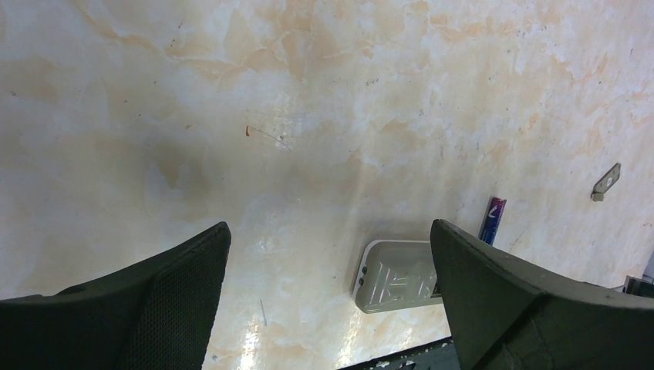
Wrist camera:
**Question:** Would you say the thin blue cylindrical battery at column 496, row 207 is left or right of the gripper?
**Answer:** right

**Question:** how far do I still have to push forward to be even with the thin blue cylindrical battery at column 496, row 207
Measure in inches. Number only.
**Answer:** 3.3

